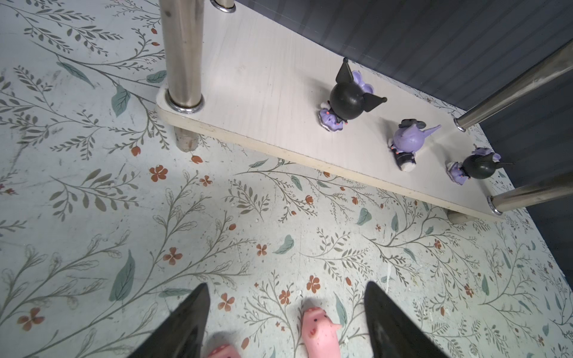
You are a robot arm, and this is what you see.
What left-right shift would put the TCP in line with the lavender-headed figurine at (406, 142)? Report lengths in centimetres. 14.9 centimetres to the right.
What left-right shift would put the TCP in line with the small pink plastic pig at (319, 328)? Report lengths in centimetres. 3.1 centimetres to the right.
What left-right shift would put the TCP in line with the lavender toy at (480, 164)? Report lengths in centimetres. 26.3 centimetres to the right.
How far forward must the end effector still travel before its fingertips come level with the lavender toy at (480, 164)? Report lengths in centimetres. 18.5 centimetres.
Along the tool's up/down axis, how far is the small pink plastic pig at (319, 328) from the gripper's pointing line? Report lengths in centimetres. 10.7 centimetres down.
